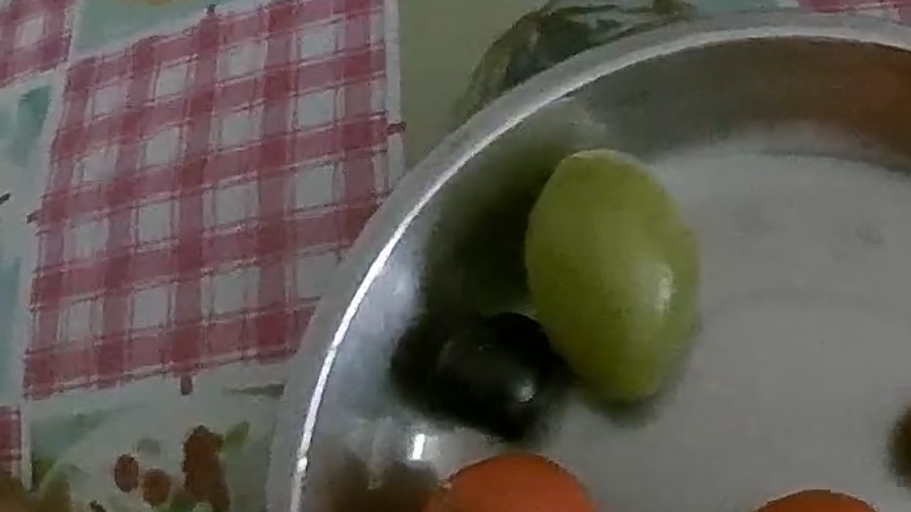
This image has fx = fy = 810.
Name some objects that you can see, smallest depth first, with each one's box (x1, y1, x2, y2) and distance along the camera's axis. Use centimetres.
- green oval fruit: [525, 149, 699, 402]; 16.4 cm
- black round fruit: [426, 311, 570, 439]; 17.3 cm

